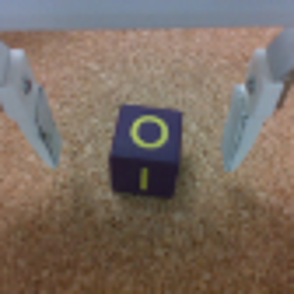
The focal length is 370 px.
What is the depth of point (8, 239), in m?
0.183
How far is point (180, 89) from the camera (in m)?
0.254
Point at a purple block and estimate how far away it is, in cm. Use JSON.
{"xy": [148, 155], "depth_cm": 17.6}
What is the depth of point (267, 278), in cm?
17.8
